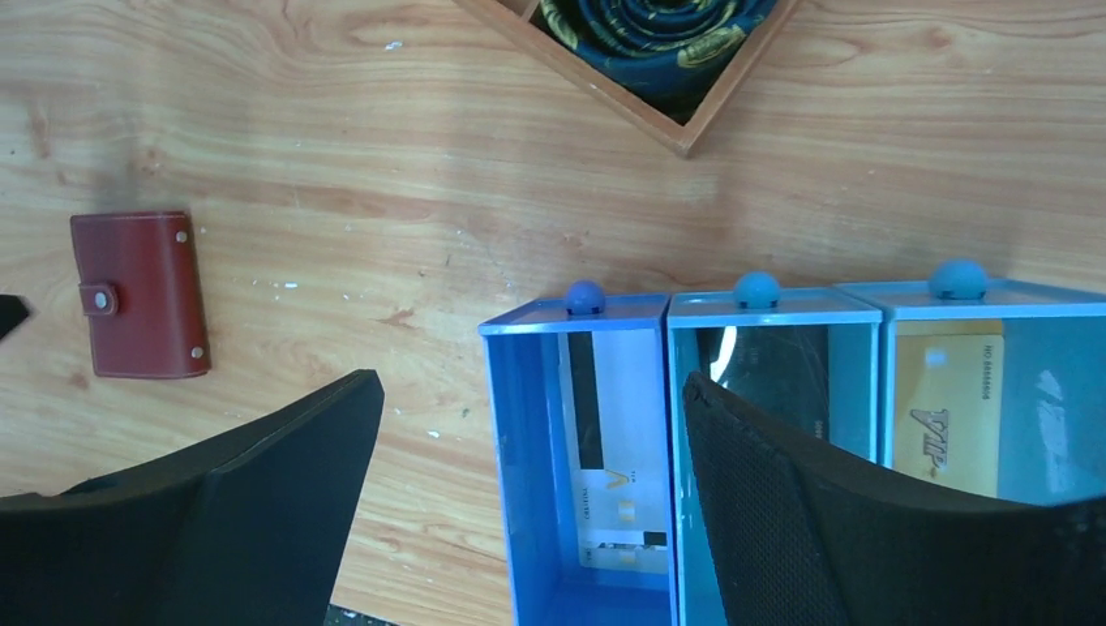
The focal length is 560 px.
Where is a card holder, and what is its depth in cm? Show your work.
Location: (132, 247)
Edges: (128, 213), (152, 378)
Size in the image = √((152 - 128)² + (378 - 213)²) = 167 px
True size ≈ 10.4 cm
Depth = focal length · true size / size in the image = 560 · 10.4 / 167 = 34.9 cm
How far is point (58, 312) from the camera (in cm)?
39.2
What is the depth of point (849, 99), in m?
0.252
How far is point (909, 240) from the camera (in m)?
0.255
